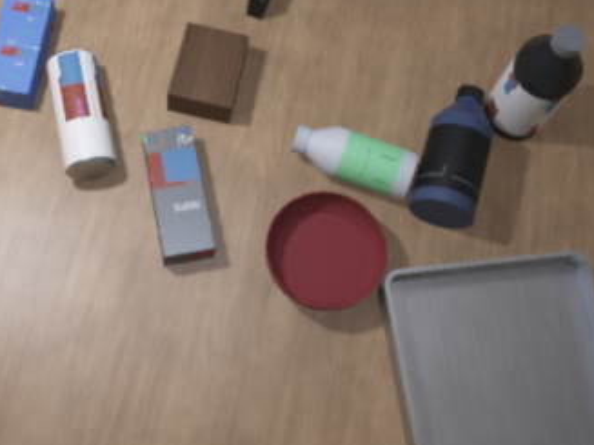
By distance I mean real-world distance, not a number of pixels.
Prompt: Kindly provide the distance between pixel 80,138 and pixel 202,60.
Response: 15.9 cm

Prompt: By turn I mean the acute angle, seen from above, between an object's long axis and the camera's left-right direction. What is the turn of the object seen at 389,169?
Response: 18 degrees

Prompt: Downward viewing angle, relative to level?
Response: 69 degrees

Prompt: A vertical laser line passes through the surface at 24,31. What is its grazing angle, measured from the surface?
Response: 90 degrees

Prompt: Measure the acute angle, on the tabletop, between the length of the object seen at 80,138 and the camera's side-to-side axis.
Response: 76 degrees

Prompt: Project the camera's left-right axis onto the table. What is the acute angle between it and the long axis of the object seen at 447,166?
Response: 73 degrees

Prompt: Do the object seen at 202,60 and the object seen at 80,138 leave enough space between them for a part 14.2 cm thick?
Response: nope

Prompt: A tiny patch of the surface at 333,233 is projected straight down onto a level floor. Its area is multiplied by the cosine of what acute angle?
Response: 0 degrees

